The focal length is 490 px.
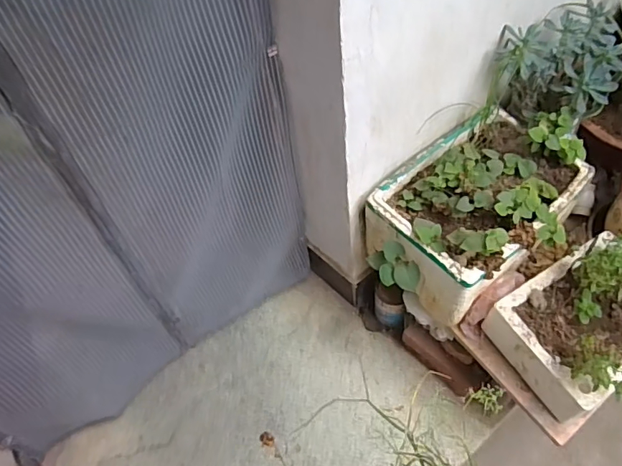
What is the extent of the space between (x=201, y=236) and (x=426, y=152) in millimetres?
575

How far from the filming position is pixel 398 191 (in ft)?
3.648

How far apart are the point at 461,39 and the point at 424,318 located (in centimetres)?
67.5

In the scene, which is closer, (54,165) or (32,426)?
(54,165)

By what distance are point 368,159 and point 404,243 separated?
20.0 cm

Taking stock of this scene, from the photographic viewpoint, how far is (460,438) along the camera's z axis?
1241mm

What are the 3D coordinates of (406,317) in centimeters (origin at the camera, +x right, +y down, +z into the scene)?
(26.7, 23.8, 134.9)

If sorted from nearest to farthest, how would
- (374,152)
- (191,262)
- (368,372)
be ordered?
(374,152), (191,262), (368,372)

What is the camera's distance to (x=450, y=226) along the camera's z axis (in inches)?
42.26

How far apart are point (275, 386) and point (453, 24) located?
1.034 m

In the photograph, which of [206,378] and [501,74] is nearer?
[501,74]

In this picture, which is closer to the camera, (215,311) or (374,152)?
(374,152)

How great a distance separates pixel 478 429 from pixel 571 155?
74.3 cm

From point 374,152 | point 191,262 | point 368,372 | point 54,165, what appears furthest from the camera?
point 368,372

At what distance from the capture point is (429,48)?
0.944 metres

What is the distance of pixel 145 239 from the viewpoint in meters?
1.057

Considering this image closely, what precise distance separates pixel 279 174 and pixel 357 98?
12.49 inches

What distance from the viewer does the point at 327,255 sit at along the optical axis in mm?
1437

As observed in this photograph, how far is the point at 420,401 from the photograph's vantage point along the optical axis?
1.313 meters

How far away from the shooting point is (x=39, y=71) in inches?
28.01

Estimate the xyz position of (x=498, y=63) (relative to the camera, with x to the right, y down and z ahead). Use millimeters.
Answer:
(443, -400, 1124)

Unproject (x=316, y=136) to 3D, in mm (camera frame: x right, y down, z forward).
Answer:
(13, -205, 1038)

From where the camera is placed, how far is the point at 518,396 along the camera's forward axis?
1072 millimetres
